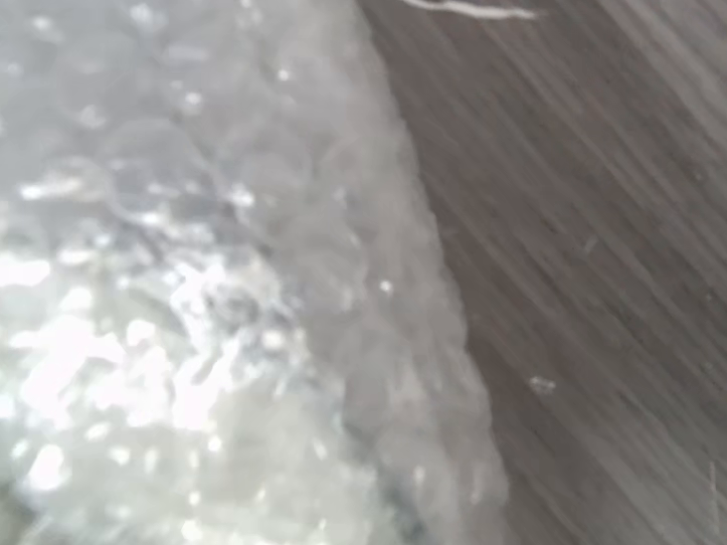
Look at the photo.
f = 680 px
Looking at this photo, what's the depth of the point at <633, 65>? 98 millimetres.
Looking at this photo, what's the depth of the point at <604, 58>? 99 millimetres.
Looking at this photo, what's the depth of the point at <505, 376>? 117 millimetres.
